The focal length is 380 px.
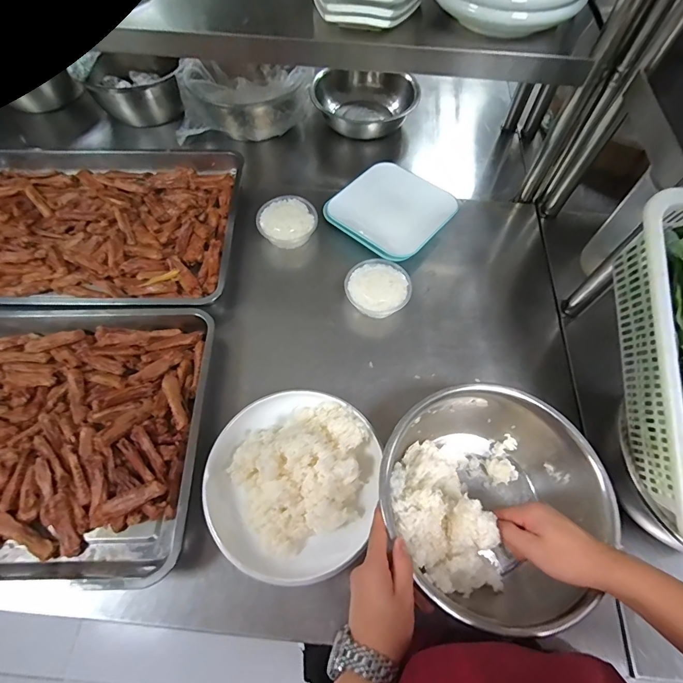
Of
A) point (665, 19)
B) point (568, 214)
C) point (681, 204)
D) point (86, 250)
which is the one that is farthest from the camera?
point (568, 214)

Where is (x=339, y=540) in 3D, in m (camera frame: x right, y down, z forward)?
(-0.003, 0.266, 0.506)

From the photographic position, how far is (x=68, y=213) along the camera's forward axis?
77.4cm

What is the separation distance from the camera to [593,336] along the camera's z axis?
2.285ft

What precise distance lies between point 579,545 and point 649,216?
371 mm

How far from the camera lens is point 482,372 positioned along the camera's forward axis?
0.647 m

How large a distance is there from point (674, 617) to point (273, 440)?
44.7cm

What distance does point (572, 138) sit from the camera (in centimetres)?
72.3

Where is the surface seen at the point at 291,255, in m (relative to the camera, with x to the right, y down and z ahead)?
(-0.106, -0.182, 0.802)

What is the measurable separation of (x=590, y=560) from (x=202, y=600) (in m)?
0.461

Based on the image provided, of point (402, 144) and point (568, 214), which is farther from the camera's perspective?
point (402, 144)

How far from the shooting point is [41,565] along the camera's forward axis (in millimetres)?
506

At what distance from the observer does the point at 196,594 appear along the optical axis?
49.7 centimetres

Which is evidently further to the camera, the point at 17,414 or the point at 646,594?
the point at 17,414

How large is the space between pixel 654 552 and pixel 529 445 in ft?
0.739

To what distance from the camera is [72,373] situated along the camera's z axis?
1.997 ft

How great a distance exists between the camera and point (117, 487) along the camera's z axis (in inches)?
21.21

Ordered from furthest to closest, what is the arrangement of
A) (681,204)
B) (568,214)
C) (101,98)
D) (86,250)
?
(101,98) → (568,214) → (86,250) → (681,204)

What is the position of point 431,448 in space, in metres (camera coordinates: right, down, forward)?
(0.133, 0.158, 0.562)

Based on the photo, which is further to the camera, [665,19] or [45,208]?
[45,208]

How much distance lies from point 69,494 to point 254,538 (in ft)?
0.897

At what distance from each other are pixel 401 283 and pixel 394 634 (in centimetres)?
50.2

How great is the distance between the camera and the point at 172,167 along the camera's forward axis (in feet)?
2.814
